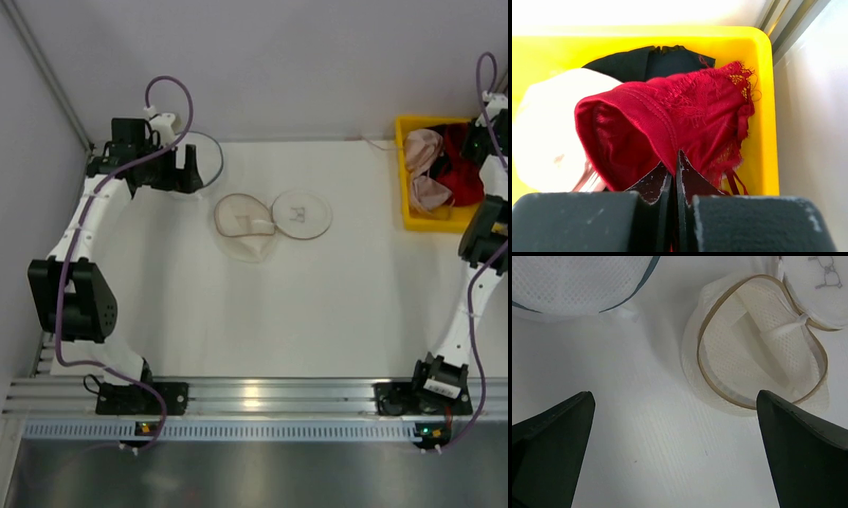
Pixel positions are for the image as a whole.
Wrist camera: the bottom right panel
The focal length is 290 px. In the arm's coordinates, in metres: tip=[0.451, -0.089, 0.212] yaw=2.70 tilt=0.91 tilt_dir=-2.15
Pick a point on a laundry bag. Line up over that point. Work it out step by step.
Laundry bag: pixel (753, 343)
Going straight down, the gripper lands at: (647, 383)
Error right in the image ≈ 0.118 m
Error up in the image ≈ 0.045 m
Image right, in the arm's axes = (cos(yaw), sin(yaw)) = (cos(2.70), sin(2.70)) = (-0.904, 0.427)
Image up, in the arm's axes = (-sin(yaw), cos(yaw)) = (-0.427, -0.904)
Move = error right × image right + error up × image up = 0.118 × (-0.904, 0.427) + 0.045 × (-0.427, -0.904) = (-0.126, 0.010) m
New position = tip + move = (0.451, -0.089) + (-0.126, 0.010) = (0.325, -0.079) m
Distance to move = √((-0.126)² + 0.010²) = 0.126 m
Lined up before moving (within 0.02 m)? 0.126 ≥ 0.02, so no
